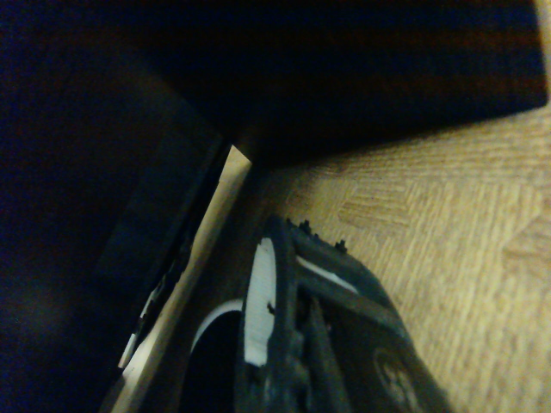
The image puts pixel x=399, y=18 at a depth of 62 millimetres.
The image puts pixel x=407, y=319 at a depth of 63 millimetres.
The depth of pixel x=461, y=107 is 72 millimetres.
Pixel x=346, y=142 is at a depth of 124 millimetres.
